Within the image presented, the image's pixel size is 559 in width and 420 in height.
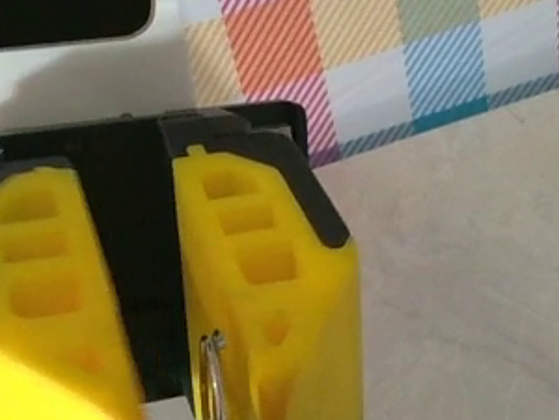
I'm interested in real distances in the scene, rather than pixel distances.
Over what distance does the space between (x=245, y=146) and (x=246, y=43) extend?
0.598 metres

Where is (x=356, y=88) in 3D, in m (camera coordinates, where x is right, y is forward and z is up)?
(0.081, 0.787, 0.129)

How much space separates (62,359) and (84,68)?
0.278 feet

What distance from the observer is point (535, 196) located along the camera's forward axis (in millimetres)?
629

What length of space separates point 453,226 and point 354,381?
522 mm

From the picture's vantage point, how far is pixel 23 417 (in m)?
0.099

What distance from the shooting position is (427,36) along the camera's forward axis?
0.781 m

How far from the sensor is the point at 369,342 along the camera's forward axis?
0.524 metres

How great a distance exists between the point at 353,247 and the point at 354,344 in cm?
1.8

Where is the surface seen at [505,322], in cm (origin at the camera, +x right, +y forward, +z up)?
(15.3, 51.4, -7.6)

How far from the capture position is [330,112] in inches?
31.20

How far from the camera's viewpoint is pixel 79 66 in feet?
0.532

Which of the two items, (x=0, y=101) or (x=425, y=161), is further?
(x=425, y=161)

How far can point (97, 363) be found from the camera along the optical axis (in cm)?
9.9

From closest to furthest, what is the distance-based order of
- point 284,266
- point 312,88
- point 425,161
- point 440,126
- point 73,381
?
1. point 73,381
2. point 284,266
3. point 425,161
4. point 312,88
5. point 440,126

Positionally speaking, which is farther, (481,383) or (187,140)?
(481,383)

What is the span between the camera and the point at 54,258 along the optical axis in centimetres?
11.7
